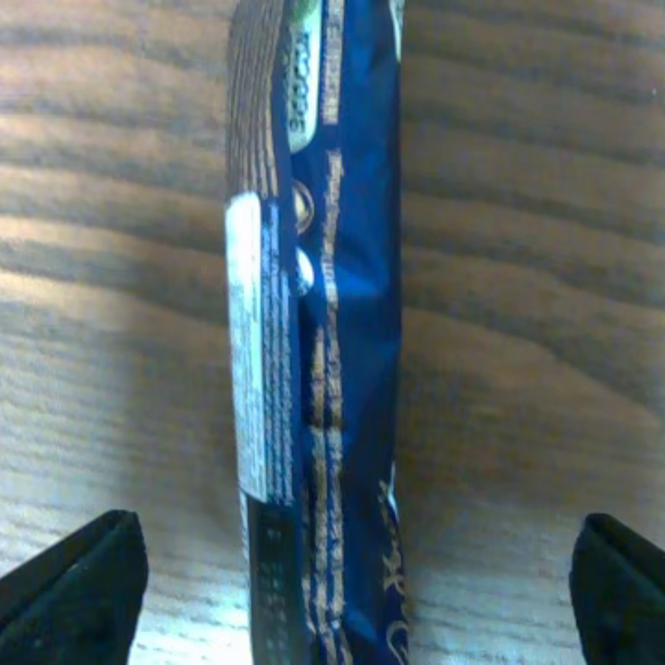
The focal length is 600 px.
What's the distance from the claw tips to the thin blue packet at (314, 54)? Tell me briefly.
roughly 0.073 meters

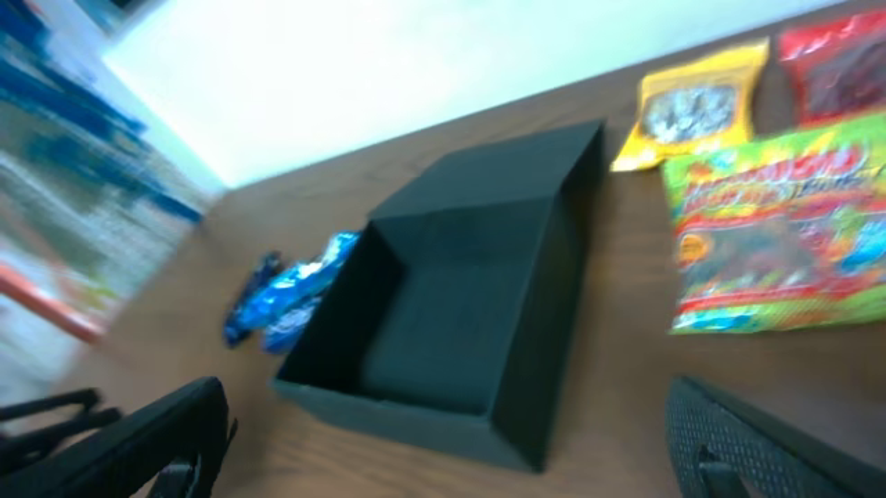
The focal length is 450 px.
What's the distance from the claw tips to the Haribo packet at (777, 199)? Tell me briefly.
roughly 0.335 meters

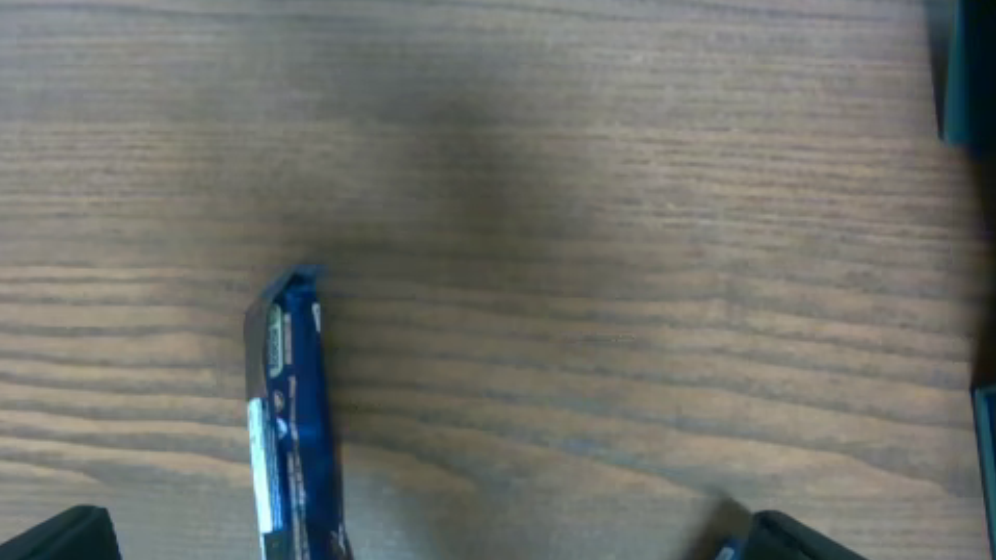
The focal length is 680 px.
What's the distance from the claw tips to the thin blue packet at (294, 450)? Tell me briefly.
roughly 0.125 meters

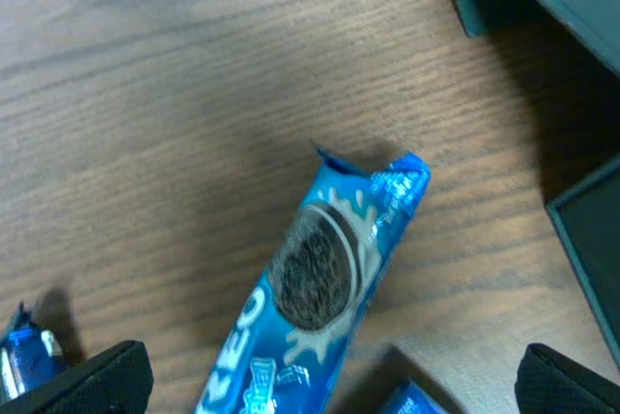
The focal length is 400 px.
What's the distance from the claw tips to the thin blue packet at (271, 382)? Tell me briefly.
roughly 0.055 meters

